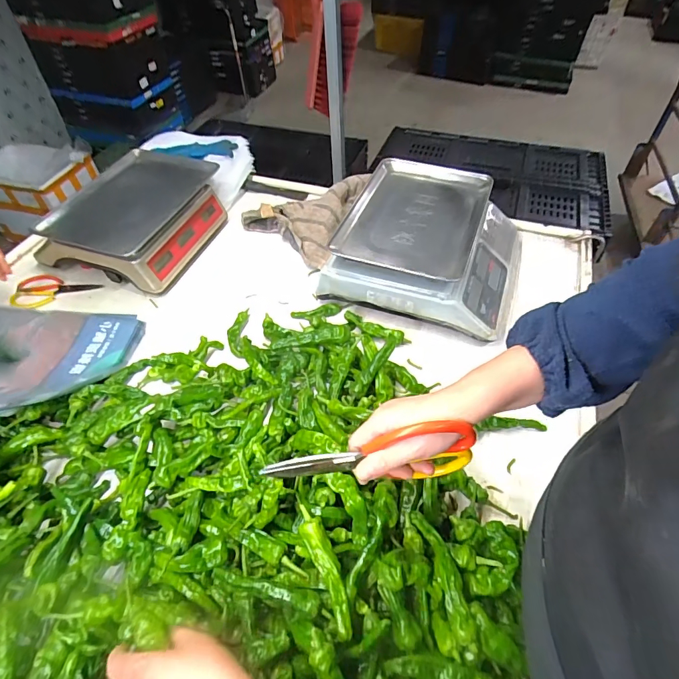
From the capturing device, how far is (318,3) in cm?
82.2

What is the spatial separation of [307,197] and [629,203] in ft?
7.130

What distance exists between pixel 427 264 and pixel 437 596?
0.474 metres

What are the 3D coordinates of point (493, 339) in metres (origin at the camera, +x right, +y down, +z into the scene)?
(0.271, -0.001, 0.724)

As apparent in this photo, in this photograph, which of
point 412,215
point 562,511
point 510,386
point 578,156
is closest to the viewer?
point 562,511

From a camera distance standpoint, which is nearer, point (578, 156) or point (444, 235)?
point (444, 235)

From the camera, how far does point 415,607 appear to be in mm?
440

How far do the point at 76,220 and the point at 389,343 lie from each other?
0.704 m

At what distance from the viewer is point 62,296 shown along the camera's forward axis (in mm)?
878

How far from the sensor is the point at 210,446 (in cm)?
56.0

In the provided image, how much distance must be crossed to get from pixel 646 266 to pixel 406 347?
1.371ft

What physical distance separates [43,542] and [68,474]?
0.095 metres

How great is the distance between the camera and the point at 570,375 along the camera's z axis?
35.9 cm

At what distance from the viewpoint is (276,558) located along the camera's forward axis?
0.458 m

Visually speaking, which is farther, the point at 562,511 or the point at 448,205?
the point at 448,205

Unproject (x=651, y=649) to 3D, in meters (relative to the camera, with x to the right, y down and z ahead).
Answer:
(0.143, 0.142, 0.188)

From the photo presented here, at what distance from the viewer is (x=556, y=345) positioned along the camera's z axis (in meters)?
0.360

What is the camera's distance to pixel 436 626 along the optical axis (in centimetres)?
43.5

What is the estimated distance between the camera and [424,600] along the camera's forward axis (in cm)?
43.8

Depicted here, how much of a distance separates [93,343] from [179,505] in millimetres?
399

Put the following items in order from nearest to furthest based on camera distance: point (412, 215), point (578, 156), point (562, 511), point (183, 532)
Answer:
1. point (562, 511)
2. point (183, 532)
3. point (412, 215)
4. point (578, 156)

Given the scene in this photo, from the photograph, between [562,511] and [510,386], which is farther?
[510,386]

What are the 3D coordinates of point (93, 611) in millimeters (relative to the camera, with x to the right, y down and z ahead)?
(-259, 286, 432)
